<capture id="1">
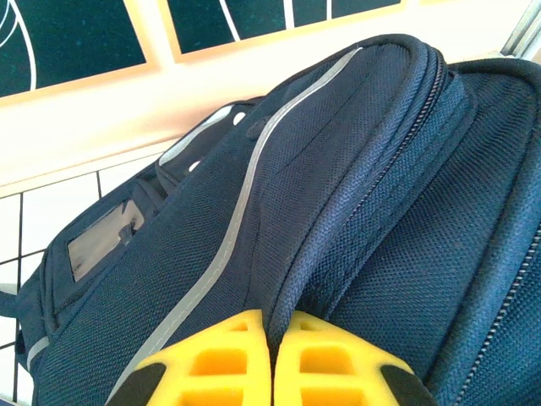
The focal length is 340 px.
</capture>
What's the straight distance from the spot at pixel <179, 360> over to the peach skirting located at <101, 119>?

448 millimetres

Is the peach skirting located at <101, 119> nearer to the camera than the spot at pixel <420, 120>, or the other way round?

The spot at pixel <420, 120>

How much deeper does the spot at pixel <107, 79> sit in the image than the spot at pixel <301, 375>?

340 millimetres

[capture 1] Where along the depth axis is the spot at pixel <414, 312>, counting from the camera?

85 millimetres

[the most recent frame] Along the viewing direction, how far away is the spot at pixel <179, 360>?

65 millimetres

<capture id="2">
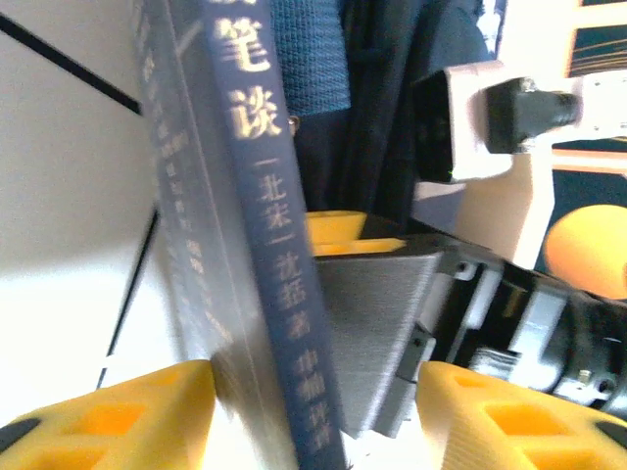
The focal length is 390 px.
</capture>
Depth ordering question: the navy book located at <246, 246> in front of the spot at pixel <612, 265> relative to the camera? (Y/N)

Y

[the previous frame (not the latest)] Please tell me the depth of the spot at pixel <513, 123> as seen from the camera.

102 millimetres

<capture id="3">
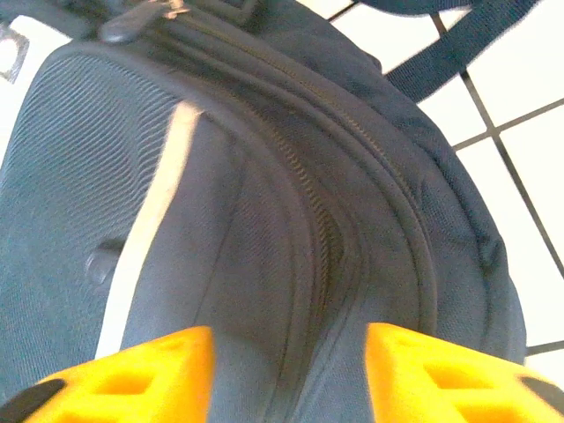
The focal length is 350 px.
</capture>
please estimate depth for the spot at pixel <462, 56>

171 millimetres

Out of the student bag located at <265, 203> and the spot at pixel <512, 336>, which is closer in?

The student bag located at <265, 203>

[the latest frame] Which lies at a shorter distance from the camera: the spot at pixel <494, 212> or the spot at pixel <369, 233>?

The spot at pixel <369, 233>

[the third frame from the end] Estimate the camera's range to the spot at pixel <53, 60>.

364 millimetres

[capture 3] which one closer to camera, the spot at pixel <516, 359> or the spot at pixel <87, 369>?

The spot at pixel <87, 369>

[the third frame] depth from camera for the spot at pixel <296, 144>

138 millimetres

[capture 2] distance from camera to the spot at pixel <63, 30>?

104 millimetres

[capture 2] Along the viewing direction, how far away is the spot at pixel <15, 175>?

101 millimetres

